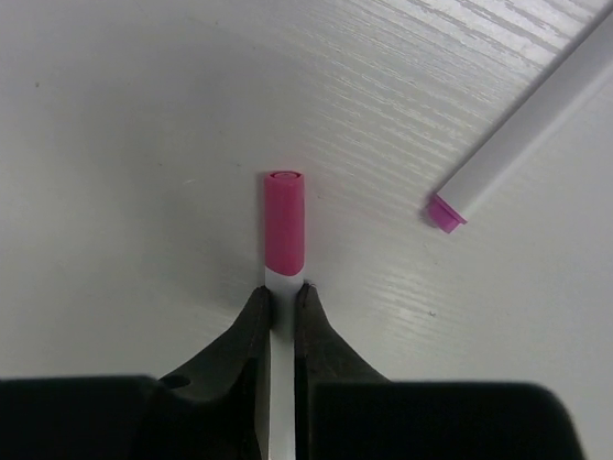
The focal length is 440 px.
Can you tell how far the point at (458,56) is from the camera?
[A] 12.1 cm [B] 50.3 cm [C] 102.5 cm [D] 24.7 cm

[A]

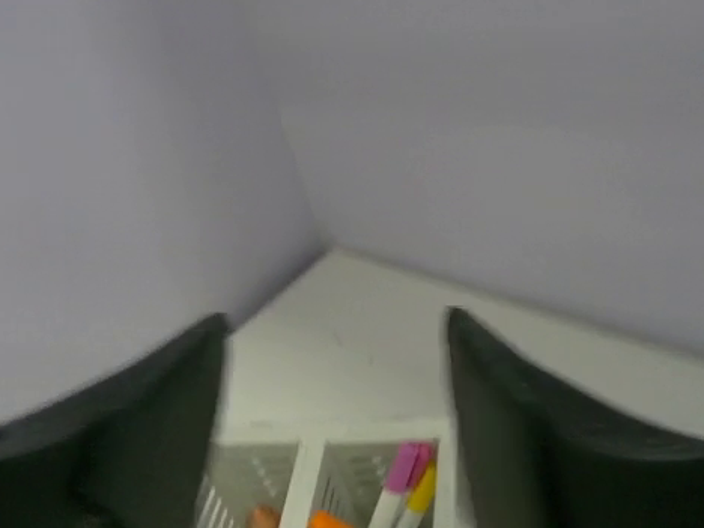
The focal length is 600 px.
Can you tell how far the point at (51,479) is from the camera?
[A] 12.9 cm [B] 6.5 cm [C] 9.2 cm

[B]

